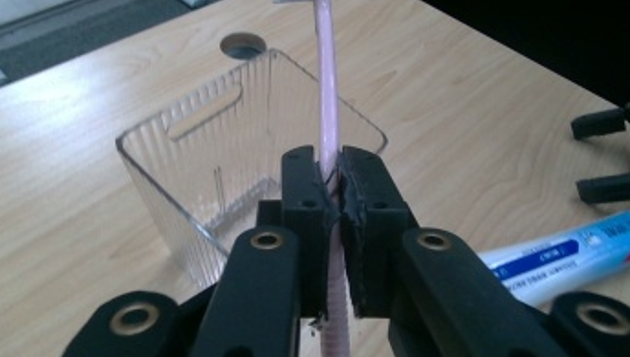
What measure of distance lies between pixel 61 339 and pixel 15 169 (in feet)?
0.478

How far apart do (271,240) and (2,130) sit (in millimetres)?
348

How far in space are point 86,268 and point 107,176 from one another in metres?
0.077

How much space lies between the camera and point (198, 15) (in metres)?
0.447

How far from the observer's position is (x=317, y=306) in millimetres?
83

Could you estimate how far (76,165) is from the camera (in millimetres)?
305

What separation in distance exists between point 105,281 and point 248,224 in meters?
0.102

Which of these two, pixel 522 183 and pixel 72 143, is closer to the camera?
pixel 72 143

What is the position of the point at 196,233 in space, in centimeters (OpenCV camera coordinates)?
(-5.1, 2.4, 17.0)

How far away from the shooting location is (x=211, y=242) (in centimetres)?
16.3

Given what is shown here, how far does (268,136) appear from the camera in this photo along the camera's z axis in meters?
0.270

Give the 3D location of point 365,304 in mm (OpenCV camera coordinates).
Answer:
(11, 27, 85)

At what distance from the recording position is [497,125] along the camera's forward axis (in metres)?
0.399

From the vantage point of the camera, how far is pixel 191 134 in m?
0.215

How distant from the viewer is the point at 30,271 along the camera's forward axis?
251 millimetres

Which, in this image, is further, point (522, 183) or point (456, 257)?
point (522, 183)

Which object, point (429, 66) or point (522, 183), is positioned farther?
point (429, 66)
